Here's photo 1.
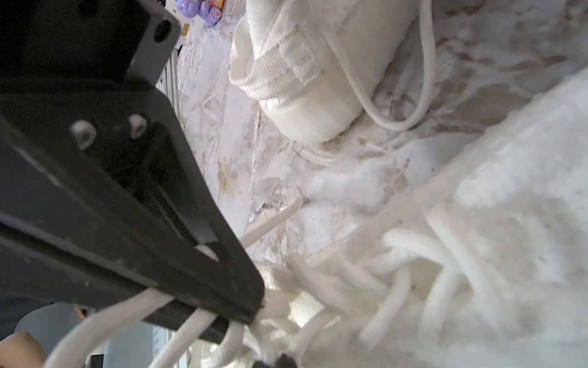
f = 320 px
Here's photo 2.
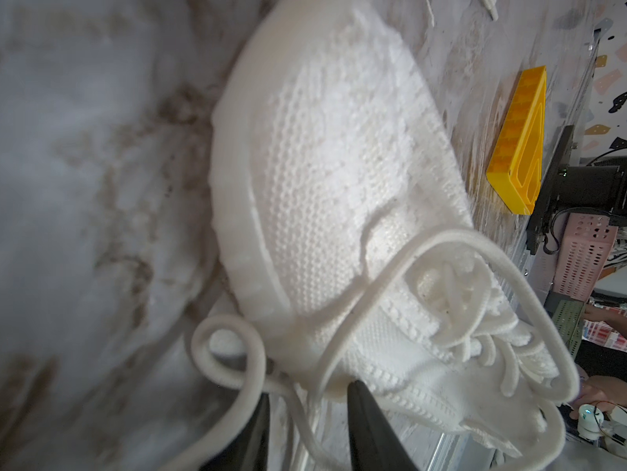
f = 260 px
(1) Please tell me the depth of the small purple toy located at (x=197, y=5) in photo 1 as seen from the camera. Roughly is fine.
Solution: Around 414 millimetres.
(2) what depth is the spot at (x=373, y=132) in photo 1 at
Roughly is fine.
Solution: 177 millimetres or so.
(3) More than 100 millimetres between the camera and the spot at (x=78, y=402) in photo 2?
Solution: No
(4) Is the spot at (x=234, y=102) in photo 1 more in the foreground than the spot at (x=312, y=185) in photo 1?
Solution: No
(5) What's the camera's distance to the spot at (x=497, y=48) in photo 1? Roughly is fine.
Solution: Estimated at 134 millimetres.
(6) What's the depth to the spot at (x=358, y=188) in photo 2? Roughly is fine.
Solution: Around 67 millimetres.
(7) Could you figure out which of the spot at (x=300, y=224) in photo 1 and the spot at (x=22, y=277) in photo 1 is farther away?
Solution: The farther one is the spot at (x=300, y=224) in photo 1.
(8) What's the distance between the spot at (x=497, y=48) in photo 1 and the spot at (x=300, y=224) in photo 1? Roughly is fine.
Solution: 133 millimetres or so.
